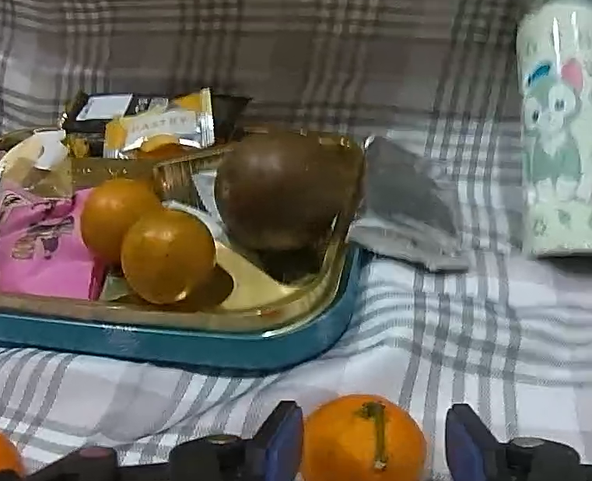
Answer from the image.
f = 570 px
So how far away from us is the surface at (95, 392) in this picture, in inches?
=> Around 9.1 in
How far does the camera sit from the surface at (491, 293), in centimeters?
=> Around 27.2 cm
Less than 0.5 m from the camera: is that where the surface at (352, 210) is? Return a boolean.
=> True
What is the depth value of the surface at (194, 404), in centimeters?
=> Around 22.6 cm
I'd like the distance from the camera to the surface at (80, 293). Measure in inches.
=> Around 10.0 in
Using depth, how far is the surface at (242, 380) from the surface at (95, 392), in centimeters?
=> Around 6.4 cm
